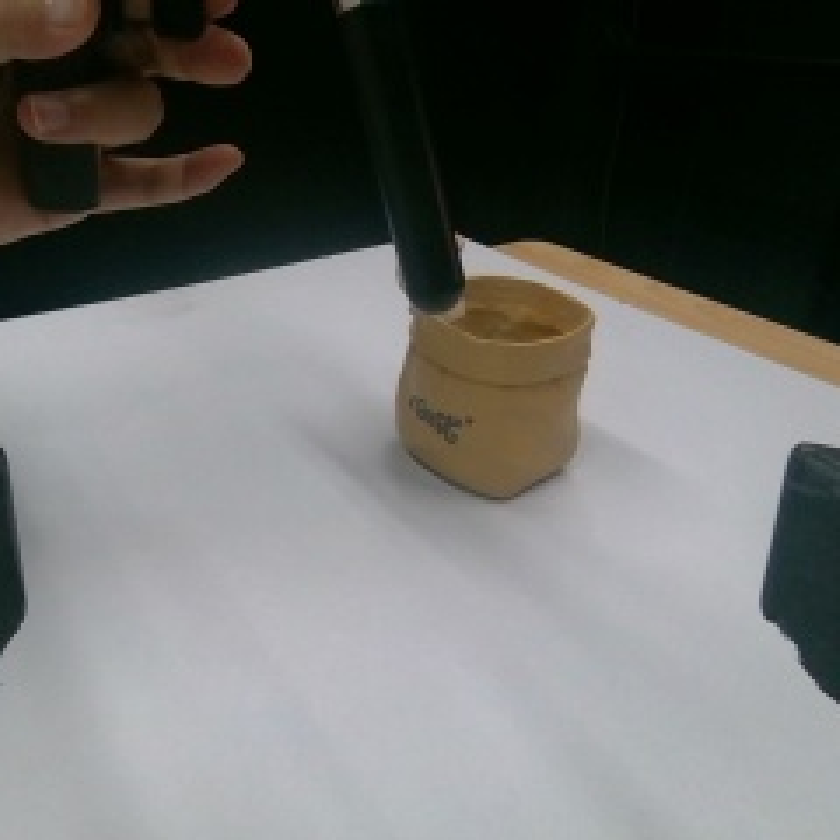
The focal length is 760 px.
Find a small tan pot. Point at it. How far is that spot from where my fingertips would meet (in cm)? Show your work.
Where the fingertips would meet: at (380, 464), depth ~ 11.2 cm
Small tan pot: at (495, 372), depth ~ 30.6 cm
Forward = object depth - fingertip depth = 30.6 - 11.2 = 19.4 cm
Right of the fingertips ~ 6.1 cm
Down from the fingertips ~ -2.5 cm
Distance = sqrt(forward**2 + right**2 + down**2) = sqrt(19.4**2 + 6.1**2 + (-2.5)**2) = 20.5 cm
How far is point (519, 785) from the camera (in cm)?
21.8
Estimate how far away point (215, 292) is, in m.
0.56
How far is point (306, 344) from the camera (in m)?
0.48
